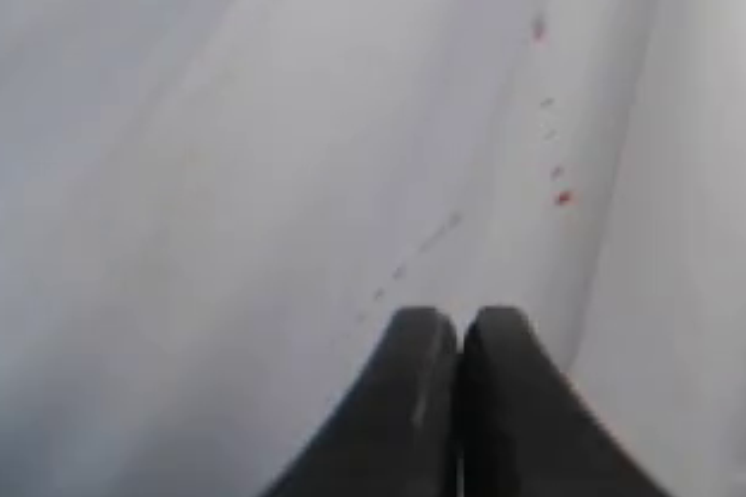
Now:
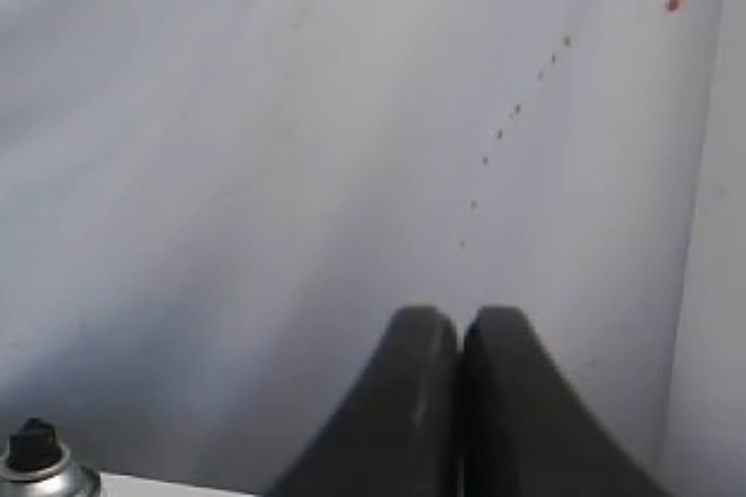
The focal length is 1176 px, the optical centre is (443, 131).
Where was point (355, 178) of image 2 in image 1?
[223, 324]
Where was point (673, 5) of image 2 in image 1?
[563, 199]
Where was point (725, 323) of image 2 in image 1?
out of view
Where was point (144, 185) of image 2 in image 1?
[0, 303]
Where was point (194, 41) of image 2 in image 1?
[75, 164]
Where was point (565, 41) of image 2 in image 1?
[452, 218]
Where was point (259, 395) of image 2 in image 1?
out of view
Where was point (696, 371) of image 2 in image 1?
out of view
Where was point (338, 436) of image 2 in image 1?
on the gripper
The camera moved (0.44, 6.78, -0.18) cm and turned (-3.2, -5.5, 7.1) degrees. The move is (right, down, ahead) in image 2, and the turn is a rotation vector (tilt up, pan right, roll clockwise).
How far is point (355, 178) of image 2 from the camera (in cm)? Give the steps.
In image 1: (223, 324)
Lens distortion: small
Corrected for the turn = (223, 324) rotated by (3.2, 5.5, -7.1) degrees = (360, 273)
Disparity in y = 273 - 178 = 95 px
Pixels from centre = 273 - 131 = 142 px
Depth = (focal length × move down - pixels from centre × move ahead) / disparity = (1176 × 6.78 - 142 × (-0.18)) / 95 = (7973.28 - (-25.56)) / 95 = 7998.84 / 95 = 84.2 cm
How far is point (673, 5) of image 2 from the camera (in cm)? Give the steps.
In image 1: (563, 199)
Lens distortion: small
Corrected for the turn = (563, 199) rotated by (3.2, 5.5, -7.1) degrees = (682, 111)
Disparity in y = 111 - 5 = 106 px
Pixels from centre = 111 - 131 = -20 px
Depth = (focal length × move down - pixels from centre × move ahead) / disparity = (1176 × 6.78 - (-20) × (-0.18)) / 106 = (7973.28 - 3.6) / 106 = 7969.68 / 106 = 75.2 cm
